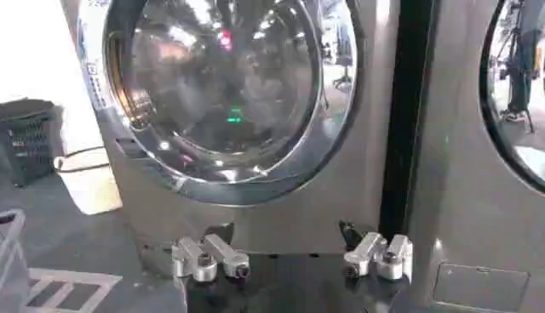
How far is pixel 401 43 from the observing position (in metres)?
0.543

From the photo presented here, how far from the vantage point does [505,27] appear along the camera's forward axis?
49.8cm

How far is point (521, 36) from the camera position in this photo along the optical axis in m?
0.500

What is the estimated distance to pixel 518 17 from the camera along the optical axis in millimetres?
490

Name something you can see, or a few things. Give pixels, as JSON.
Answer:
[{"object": "door", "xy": [226, 86]}]

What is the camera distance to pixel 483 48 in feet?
1.687

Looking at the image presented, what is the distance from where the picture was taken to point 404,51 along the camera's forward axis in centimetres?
54.7
